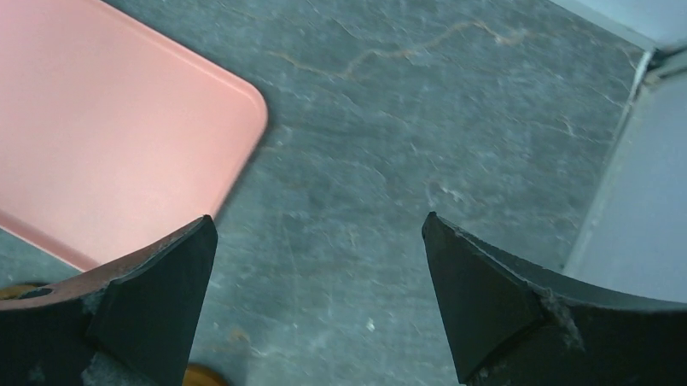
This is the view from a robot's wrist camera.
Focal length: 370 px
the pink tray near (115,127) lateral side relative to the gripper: left
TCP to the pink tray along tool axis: 17 cm
